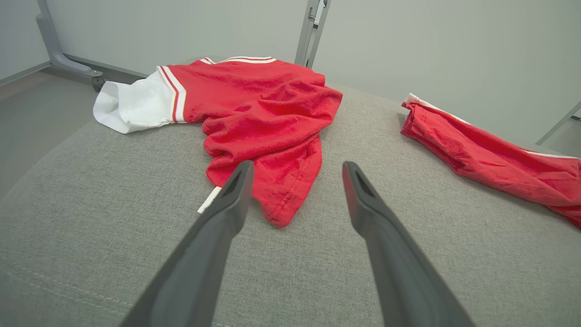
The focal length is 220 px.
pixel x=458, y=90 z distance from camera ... 0.716 meters
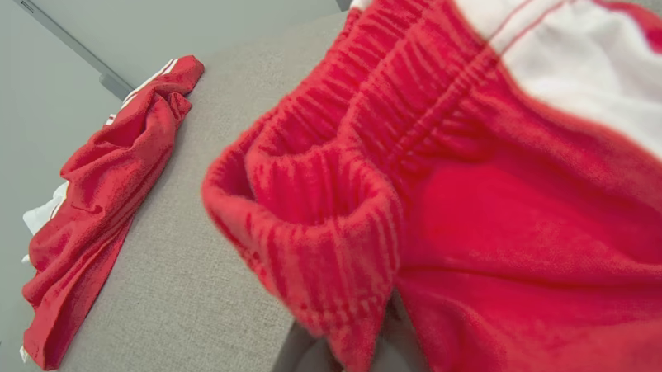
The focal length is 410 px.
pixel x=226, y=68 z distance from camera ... 0.447 meters
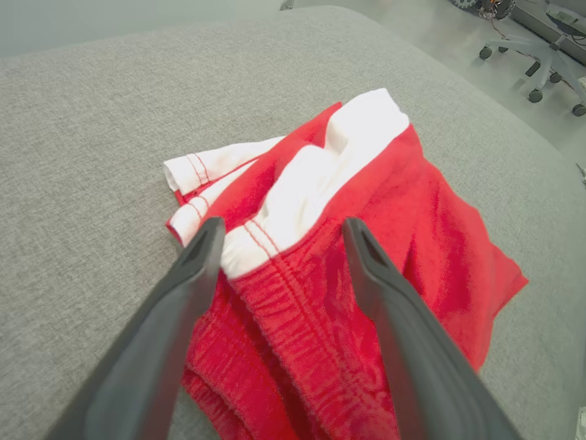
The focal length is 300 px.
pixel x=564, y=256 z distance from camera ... 0.262 meters
